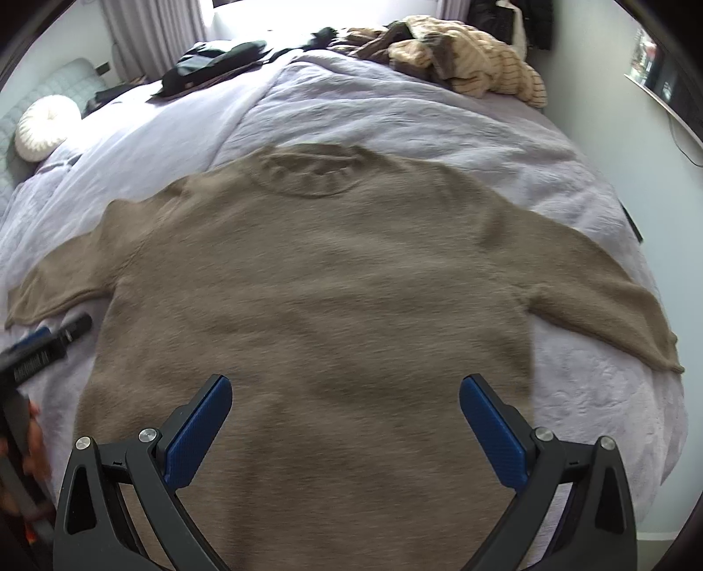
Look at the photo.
Which is nearer to the camera, would you say: the soft brown knitted sweater at (316, 281) or the pale purple bed cover at (396, 114)?
soft brown knitted sweater
How far does the surface at (345, 163) lie from the point of view of this shot? I need it in centimeters. Digits only.
29.4
The surface at (355, 299) — depth? I need it in centimeters. Digits only.
21.2
Give the depth of the surface at (498, 214) relative to the camera. I need it in centimeters. Digits only.
25.3
